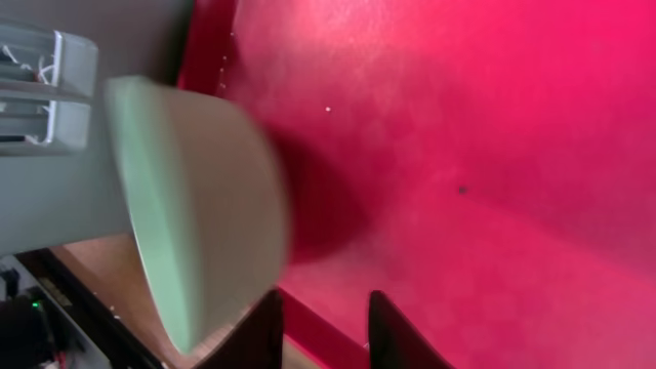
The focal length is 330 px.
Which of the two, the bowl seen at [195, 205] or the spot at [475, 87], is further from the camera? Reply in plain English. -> The spot at [475, 87], it's more distant.
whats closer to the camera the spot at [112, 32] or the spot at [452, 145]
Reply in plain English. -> Looks like the spot at [452, 145].
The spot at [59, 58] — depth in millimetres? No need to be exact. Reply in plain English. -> About 152 millimetres from the camera.
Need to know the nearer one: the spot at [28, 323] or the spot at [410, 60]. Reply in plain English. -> The spot at [410, 60] is in front.
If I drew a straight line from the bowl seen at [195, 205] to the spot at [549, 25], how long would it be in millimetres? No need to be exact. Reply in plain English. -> ~139 millimetres
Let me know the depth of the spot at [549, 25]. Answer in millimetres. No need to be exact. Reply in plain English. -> The camera is 118 millimetres from the spot at [549, 25].
